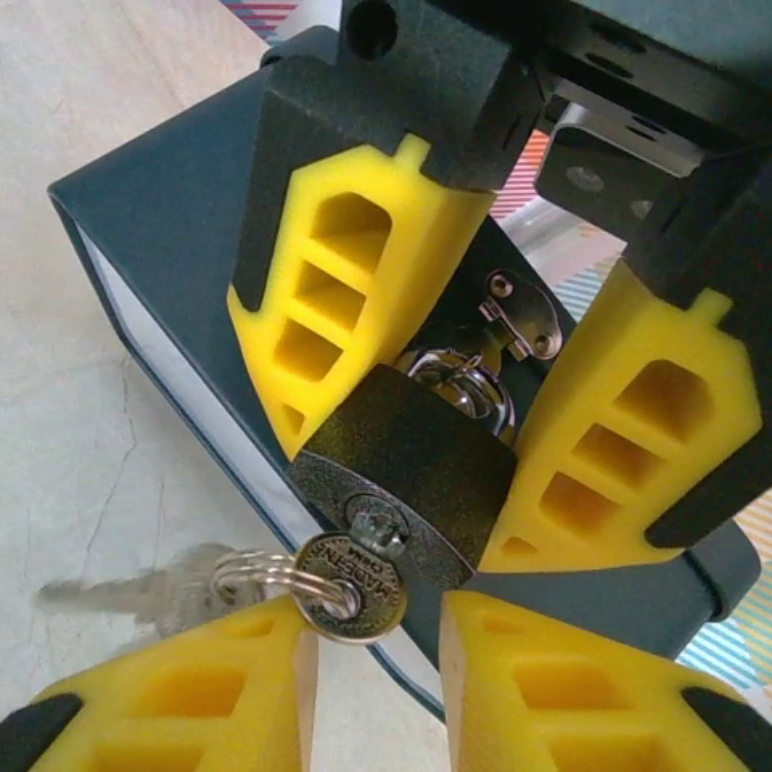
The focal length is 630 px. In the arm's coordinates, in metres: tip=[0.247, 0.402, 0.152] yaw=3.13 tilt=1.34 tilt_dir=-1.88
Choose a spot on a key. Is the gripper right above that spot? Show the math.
Key: pixel (353, 587)
Going straight down, the gripper lands at: (379, 626)
Error right in the image ≈ -0.004 m
Error up in the image ≈ 0.005 m
Image right, in the arm's axes = (cos(yaw), sin(yaw)) = (cos(3.13), sin(3.13)) = (-1.000, 0.012)
Image up, in the arm's axes = (-sin(yaw), cos(yaw)) = (-0.012, -1.000)
Move = error right × image right + error up × image up = -0.004 × (-1.000, 0.012) + 0.005 × (-0.012, -1.000) = (0.004, -0.005) m
Goal = tip + move = (0.247, 0.402) + (0.004, -0.005) = (0.251, 0.397) m
Distance to move = √(0.004² + (-0.005)²) = 0.006 m
Lined up (within 0.02 m)? 0.006 < 0.02, so yes
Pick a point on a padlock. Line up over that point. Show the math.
Padlock: pixel (401, 459)
Going straight down, the gripper lands at: (379, 626)
Error right in the image ≈ -0.010 m, ignoring height (the point only appears right of the landing spot because of the viewpoint)
Error up in the image ≈ 0.019 m
Image right, in the arm's axes = (cos(yaw), sin(yaw)) = (cos(3.13), sin(3.13)) = (-1.000, 0.012)
Image up, in the arm's axes = (-sin(yaw), cos(yaw)) = (-0.012, -1.000)
Move = error right × image right + error up × image up = -0.010 × (-1.000, 0.012) + 0.019 × (-0.012, -1.000) = (0.010, -0.019) m
Goal = tip + move = (0.247, 0.402) + (0.010, -0.019) = (0.257, 0.383) m
Distance to move = √(0.010² + (-0.019)²) = 0.021 m
Lined up to begin with (within 0.02 m)? 0.021 ≥ 0.02, so no
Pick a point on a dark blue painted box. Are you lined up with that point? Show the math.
Dark blue painted box: pixel (168, 225)
Going straight down, the gripper lands at: (379, 626)
Error right in the image ≈ -0.042 m
Error up in the image ≈ 0.075 m
Image right, in the arm's axes = (cos(yaw), sin(yaw)) = (cos(3.13), sin(3.13)) = (-1.000, 0.012)
Image up, in the arm's axes = (-sin(yaw), cos(yaw)) = (-0.012, -1.000)
Move = error right × image right + error up × image up = -0.042 × (-1.000, 0.012) + 0.075 × (-0.012, -1.000) = (0.041, -0.076) m
Goal = tip + move = (0.247, 0.402) + (0.041, -0.076) = (0.288, 0.326) m
Distance to move = √(0.041² + (-0.076)²) = 0.086 m
Lined up (within 0.02 m)? 0.086 ≥ 0.02, so no
